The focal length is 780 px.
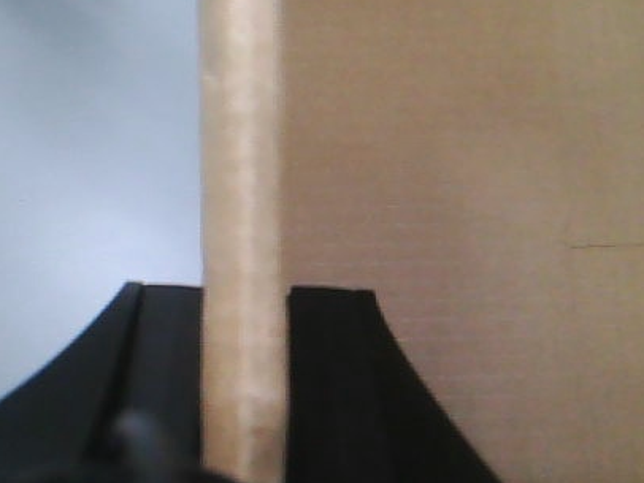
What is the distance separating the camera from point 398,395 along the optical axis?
0.097 metres

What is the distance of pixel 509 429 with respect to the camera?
0.310 m

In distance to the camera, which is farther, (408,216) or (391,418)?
(408,216)

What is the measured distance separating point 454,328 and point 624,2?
0.159 metres

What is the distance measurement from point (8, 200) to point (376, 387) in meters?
1.373

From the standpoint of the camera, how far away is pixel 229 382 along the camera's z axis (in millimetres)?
92

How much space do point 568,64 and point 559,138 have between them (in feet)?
0.108

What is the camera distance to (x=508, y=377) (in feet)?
1.046

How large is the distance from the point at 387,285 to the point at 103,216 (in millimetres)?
1125

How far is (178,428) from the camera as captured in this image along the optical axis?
0.302 feet

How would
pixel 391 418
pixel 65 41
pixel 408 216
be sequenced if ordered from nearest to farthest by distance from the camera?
pixel 391 418 < pixel 408 216 < pixel 65 41

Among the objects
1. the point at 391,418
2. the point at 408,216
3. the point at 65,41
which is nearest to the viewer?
the point at 391,418

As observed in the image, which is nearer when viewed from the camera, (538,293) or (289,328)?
(289,328)

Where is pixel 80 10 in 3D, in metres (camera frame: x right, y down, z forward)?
(-0.417, -0.401, 1.305)

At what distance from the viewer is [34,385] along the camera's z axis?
8.8 centimetres

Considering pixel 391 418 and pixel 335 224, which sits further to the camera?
pixel 335 224

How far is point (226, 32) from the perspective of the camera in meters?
0.097

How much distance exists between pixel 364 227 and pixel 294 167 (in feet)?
0.123

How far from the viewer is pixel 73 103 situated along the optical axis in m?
1.382

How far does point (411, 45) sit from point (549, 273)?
0.106m

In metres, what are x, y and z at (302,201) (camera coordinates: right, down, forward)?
(-0.008, -0.016, 0.317)

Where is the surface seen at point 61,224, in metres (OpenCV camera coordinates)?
(-0.461, -0.029, 1.358)

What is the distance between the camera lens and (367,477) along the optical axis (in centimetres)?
8.2
